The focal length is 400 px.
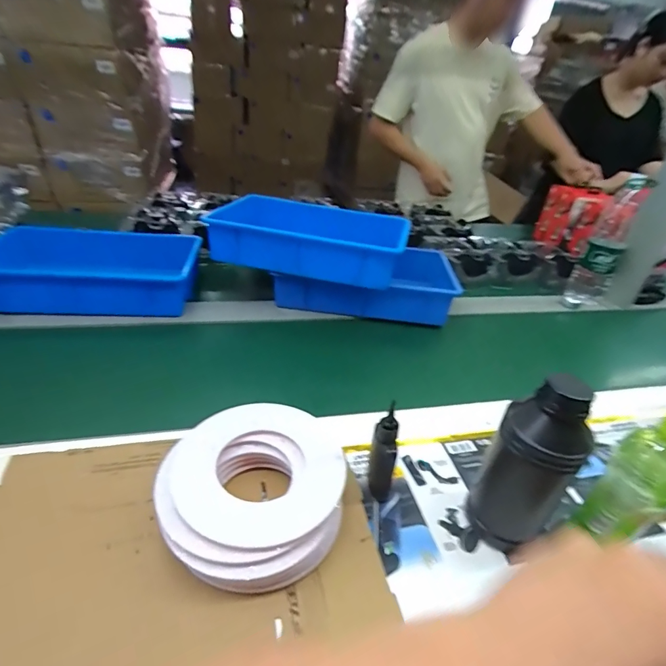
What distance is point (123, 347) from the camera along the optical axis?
80.1cm

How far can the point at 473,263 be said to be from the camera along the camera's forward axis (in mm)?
1100

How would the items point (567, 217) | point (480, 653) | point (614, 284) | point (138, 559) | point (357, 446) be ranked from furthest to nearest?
point (567, 217)
point (614, 284)
point (357, 446)
point (138, 559)
point (480, 653)

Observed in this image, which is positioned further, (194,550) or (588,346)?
(588,346)

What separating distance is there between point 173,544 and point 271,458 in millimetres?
146

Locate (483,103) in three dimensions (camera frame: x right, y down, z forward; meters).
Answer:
(0.549, -0.840, 1.464)

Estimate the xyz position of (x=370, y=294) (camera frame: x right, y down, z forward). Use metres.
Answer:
(0.080, -0.082, 0.851)

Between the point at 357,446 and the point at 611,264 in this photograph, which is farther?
the point at 611,264

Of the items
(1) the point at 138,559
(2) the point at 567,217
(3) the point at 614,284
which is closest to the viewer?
(1) the point at 138,559

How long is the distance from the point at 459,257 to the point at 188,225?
0.741 meters

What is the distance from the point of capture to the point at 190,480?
1.432 feet

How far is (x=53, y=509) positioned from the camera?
0.454 m

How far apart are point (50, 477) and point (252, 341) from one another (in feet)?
1.472

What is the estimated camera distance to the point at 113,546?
428 mm

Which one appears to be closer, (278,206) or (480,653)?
(480,653)

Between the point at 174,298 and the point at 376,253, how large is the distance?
0.411m

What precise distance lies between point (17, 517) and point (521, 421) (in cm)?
55.8

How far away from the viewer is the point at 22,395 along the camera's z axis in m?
0.799

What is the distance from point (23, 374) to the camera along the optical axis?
2.587 ft

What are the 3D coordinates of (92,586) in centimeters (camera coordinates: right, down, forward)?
(-24.2, 25.5, 40.3)

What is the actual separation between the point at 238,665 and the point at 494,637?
12.1cm

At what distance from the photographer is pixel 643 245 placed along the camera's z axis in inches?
38.81

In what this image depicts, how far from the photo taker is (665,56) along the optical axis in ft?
4.450
